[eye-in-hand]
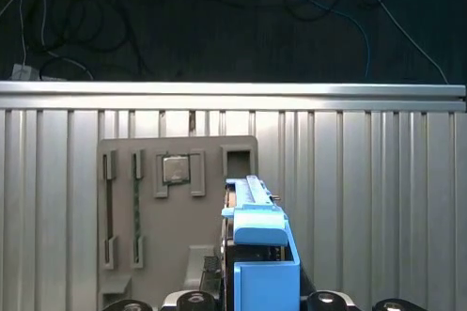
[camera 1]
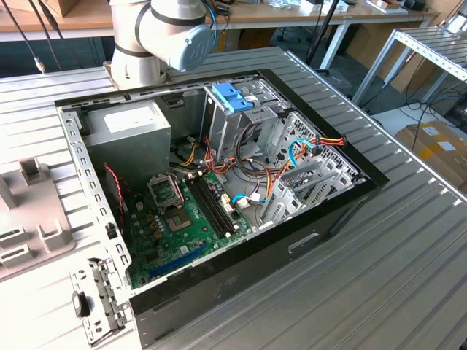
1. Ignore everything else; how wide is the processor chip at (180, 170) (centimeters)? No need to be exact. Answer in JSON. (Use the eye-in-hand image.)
{"estimate_cm": 3}
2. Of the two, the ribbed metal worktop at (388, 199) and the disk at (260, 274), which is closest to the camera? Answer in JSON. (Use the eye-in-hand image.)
{"estimate": "disk"}
